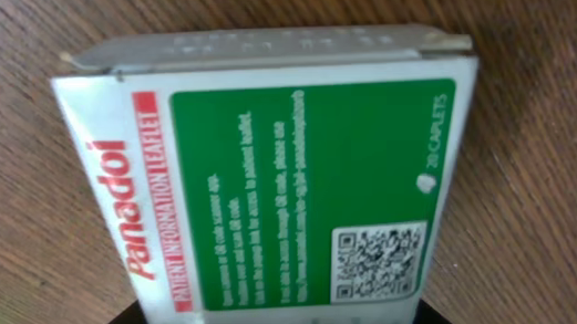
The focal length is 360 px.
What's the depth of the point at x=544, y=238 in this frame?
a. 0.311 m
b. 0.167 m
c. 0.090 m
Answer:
c.
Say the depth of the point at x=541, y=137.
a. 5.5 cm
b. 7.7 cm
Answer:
b.
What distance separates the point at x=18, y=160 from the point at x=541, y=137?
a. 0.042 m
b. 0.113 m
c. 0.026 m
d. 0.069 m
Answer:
b.
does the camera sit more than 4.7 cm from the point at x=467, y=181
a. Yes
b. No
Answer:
a.
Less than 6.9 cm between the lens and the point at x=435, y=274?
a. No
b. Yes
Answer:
a.
